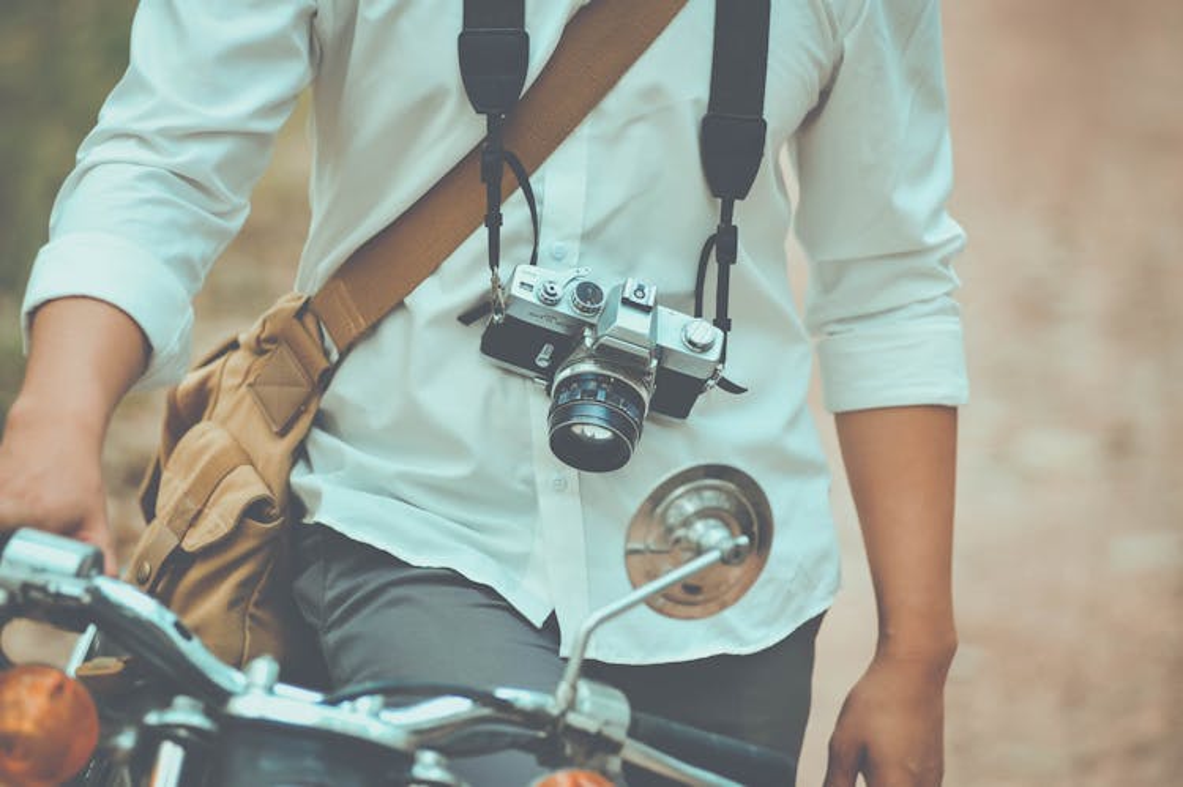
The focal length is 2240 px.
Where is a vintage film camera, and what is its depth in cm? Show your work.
Pixel: (601, 357)
Opposite edges: (503, 316), (693, 401)
Apparent size = √((693 - 503)² + (401 - 316)²) = 208 px
True size ≈ 13.6 cm
Distance = focal length · true size / apparent size = 2240 · 13.6 / 208 = 146.5 cm
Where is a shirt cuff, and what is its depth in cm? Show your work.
Pixel: (119, 290)
Opposite edges: (43, 246), (190, 341)
Apparent size = √((190 - 43)² + (341 - 246)²) = 175 px
True size ≈ 10.8 cm
Distance = focal length · true size / apparent size = 2240 · 10.8 / 175 = 138.2 cm
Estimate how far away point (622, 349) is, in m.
1.451
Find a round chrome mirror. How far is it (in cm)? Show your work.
Pixel: (696, 533)
Opposite edges: (650, 606), (746, 473)
Apparent size = √((746 - 650)² + (606 - 473)²) = 164 px
True size ≈ 9.1 cm
Distance = focal length · true size / apparent size = 2240 · 9.1 / 164 = 124.3 cm
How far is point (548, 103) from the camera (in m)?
1.546
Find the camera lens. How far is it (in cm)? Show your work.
Pixel: (595, 417)
Opposite edges: (592, 472), (600, 366)
Apparent size = √((600 - 592)² + (472 - 366)²) = 106 px
True size ≈ 6.8 cm
Distance = focal length · true size / apparent size = 2240 · 6.8 / 106 = 143.7 cm
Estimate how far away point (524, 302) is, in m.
1.471
